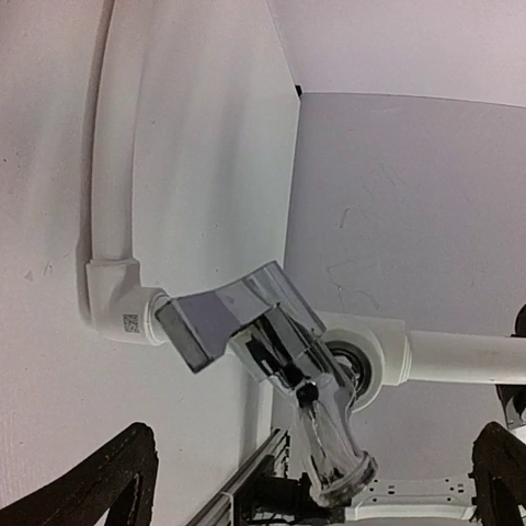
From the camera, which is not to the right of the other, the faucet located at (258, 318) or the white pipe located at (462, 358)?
The faucet.
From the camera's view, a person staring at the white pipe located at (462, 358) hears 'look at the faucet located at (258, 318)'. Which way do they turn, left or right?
Left.
